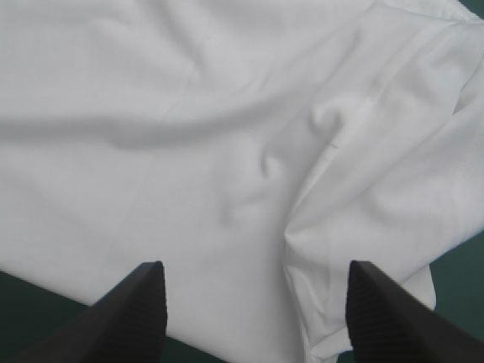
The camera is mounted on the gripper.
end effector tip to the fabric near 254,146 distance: 0.133 m
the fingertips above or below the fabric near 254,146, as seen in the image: below
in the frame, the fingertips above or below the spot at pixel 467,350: above
